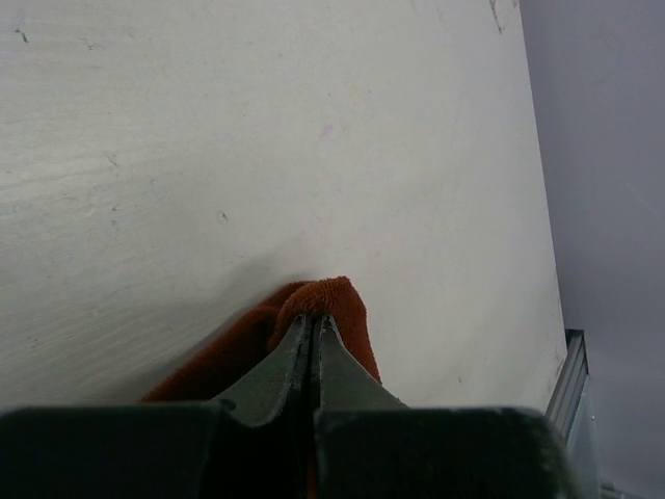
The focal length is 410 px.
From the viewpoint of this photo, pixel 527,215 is 443 mm away.
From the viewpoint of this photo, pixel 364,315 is 182 mm away.
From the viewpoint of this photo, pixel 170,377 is 135 mm away.
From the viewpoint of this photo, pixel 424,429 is 32 mm away.
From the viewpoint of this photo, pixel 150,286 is 131 mm away.
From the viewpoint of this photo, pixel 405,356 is 245 mm away.
